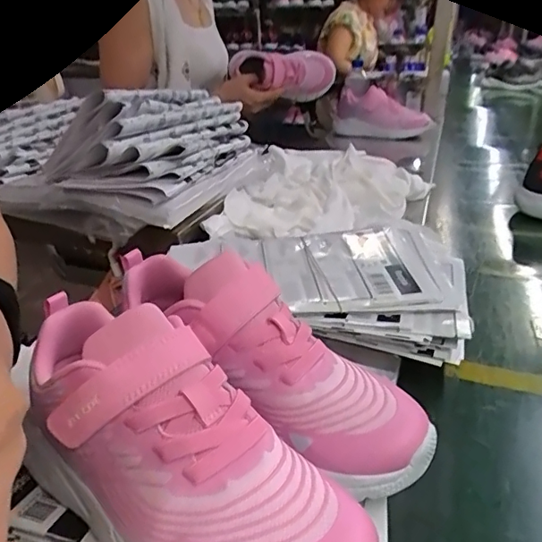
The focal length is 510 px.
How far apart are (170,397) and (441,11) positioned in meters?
1.469

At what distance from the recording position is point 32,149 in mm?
703

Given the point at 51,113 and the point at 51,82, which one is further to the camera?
the point at 51,82

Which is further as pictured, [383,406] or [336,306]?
[336,306]

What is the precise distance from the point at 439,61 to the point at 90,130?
1.121 m

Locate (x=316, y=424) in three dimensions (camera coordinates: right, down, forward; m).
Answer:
(0.024, 0.080, 0.264)

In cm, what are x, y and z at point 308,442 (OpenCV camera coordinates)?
(1.9, 8.9, 26.3)

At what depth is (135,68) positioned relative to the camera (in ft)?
3.142

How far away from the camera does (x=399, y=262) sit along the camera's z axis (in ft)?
1.576

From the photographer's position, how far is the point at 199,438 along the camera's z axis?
0.218 meters

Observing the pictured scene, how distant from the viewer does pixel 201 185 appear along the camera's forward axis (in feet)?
2.065

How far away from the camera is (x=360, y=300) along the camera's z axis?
435mm

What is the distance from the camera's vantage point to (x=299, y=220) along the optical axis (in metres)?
0.651

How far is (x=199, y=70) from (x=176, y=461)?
952 millimetres

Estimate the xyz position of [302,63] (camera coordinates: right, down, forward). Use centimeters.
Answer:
(6.5, -42.1, 103.1)

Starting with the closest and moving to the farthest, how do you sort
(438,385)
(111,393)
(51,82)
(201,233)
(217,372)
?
(111,393), (217,372), (438,385), (201,233), (51,82)

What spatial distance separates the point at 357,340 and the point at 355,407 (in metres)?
0.156

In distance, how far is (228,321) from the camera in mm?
280

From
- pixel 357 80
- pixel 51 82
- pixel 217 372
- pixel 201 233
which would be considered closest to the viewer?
pixel 217 372

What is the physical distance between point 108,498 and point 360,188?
58.8 centimetres

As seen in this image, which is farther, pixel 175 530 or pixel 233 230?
pixel 233 230

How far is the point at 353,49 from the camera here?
2361 mm

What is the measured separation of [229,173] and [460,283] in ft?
1.171
